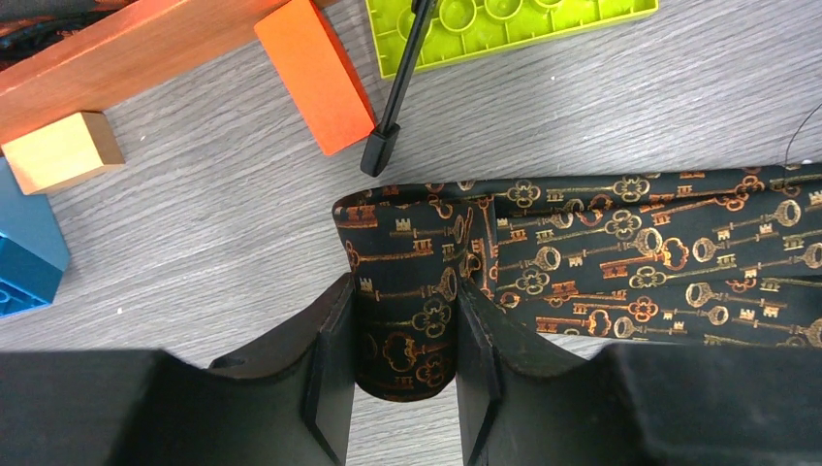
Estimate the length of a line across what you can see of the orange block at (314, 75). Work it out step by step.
Physical size ≈ 2.6 cm
Edges: (289, 90), (348, 57)
Apparent size = √((348 - 289)² + (90 - 57)²) = 68 px
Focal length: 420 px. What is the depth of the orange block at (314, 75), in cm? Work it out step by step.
Depth = focal length × physical size / apparent size = 420 × 2.6 / 68 = 16.1 cm
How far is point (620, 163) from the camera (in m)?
0.162
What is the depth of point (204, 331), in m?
0.215
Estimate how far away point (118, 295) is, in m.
0.220
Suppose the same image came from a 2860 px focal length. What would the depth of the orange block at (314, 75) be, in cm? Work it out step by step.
Depth = focal length × physical size / apparent size = 2860 × 2.6 / 68 = 109.4 cm
